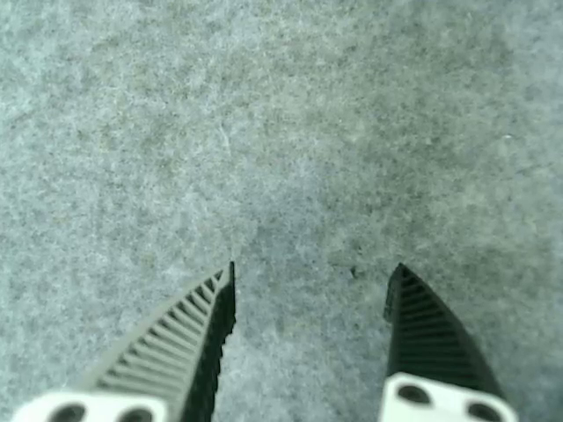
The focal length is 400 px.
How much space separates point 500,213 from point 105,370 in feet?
0.445

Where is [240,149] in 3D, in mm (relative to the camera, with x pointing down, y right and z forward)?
(-24, -15, 150)

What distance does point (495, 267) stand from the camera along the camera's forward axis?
0.144m

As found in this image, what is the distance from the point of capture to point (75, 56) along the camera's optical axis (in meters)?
0.156

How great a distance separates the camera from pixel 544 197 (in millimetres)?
144

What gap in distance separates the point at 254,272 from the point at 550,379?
0.112 m

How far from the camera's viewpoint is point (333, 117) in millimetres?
150

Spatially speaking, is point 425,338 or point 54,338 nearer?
point 425,338

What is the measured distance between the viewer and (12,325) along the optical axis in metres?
0.151

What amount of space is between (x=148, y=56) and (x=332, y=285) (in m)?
0.112

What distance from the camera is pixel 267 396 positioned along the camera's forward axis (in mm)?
145

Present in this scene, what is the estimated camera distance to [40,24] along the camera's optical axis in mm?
158

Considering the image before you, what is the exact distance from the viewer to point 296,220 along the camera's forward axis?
0.148m

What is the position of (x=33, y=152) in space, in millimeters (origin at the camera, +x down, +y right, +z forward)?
(-23, -95, 153)

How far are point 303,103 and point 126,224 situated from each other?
0.081 metres

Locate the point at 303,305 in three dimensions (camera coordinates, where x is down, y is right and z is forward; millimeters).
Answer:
(35, 8, 146)

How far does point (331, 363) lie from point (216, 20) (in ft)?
0.448

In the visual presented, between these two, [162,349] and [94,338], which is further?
[94,338]

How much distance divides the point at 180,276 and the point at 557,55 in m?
0.163

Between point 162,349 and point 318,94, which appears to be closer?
point 162,349

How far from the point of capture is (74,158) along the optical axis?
152 millimetres
